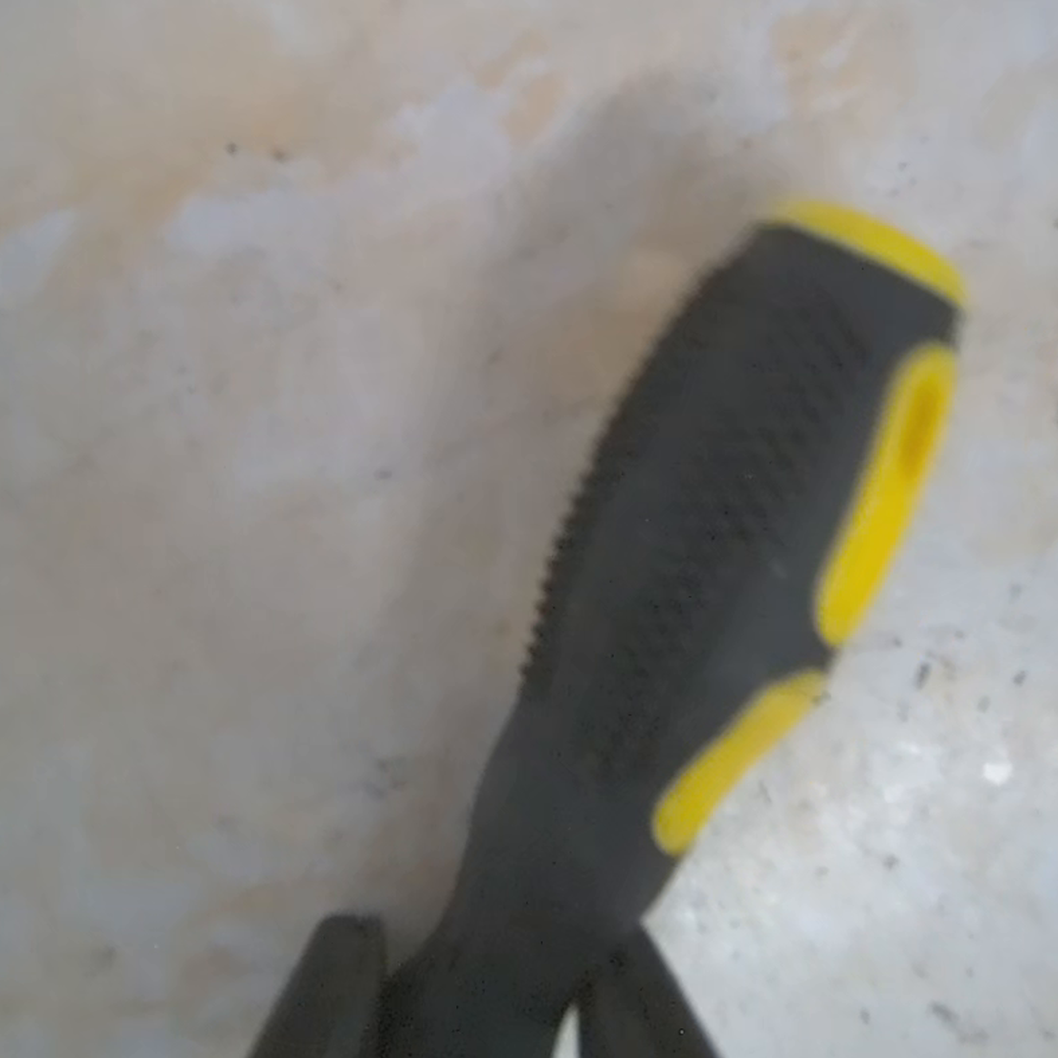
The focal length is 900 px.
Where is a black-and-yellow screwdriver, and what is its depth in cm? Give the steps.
Position in the image: (686, 627)
Endpoints: (538, 622), (779, 736)
Span in pixels = √((779 - 538)² + (736 - 622)²) = 267 px
Physical span ≈ 2.0 cm
Distance = focal length × physical span / span in pixels = 900 × 2.0 / 267 = 6.7 cm
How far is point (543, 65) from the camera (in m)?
0.081
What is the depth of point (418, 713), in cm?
8.9
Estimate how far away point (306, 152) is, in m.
0.081
